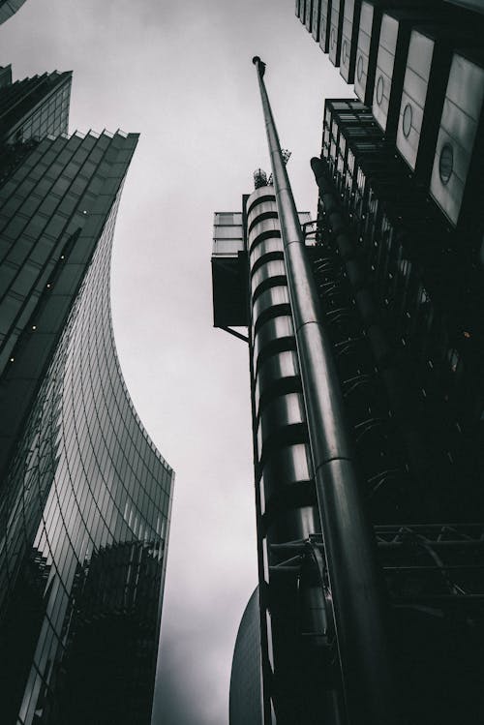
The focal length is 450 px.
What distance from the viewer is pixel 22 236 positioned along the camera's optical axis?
3403 centimetres

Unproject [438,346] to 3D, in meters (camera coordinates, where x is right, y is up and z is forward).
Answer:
(8.15, 0.68, 18.77)

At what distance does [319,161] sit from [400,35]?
1184 inches

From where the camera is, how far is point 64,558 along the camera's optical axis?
4231 cm

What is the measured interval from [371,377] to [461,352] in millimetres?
8747

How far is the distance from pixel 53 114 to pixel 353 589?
260ft

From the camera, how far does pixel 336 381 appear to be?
582cm

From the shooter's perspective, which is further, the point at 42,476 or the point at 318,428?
the point at 42,476

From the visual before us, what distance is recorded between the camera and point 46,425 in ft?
121

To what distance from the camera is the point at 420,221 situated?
73.4ft

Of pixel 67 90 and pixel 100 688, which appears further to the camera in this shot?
pixel 67 90

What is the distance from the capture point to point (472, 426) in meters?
16.0

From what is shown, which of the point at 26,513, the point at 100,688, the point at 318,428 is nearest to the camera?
the point at 318,428

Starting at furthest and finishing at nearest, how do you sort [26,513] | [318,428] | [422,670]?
[26,513]
[422,670]
[318,428]

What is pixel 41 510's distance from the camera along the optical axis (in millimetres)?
37656

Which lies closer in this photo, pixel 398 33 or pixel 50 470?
pixel 398 33

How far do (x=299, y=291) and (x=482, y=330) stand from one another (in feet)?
35.5

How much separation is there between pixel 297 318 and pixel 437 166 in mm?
8064

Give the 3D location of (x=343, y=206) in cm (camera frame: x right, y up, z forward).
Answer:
(782, 1204, 3503)

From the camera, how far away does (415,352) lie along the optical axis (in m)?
21.2

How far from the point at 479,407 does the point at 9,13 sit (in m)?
84.7

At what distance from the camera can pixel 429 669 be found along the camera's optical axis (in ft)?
35.6

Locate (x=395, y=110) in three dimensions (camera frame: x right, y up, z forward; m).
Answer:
(4.92, 8.08, 14.55)
